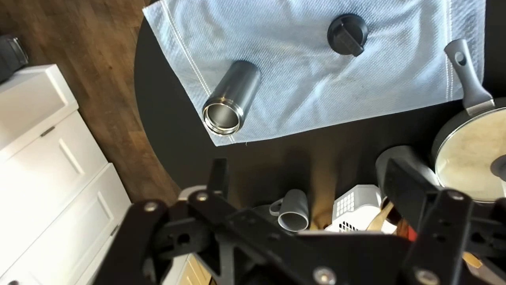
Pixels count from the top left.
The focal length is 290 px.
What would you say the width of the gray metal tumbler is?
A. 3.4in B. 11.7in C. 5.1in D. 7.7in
A
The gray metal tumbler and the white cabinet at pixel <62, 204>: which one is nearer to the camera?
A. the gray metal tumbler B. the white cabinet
A
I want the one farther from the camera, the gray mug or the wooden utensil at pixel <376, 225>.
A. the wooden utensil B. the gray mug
B
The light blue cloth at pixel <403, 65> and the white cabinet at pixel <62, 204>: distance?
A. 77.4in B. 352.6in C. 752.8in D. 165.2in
A
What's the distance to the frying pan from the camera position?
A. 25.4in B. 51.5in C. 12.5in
A
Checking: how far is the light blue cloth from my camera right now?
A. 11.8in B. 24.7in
B
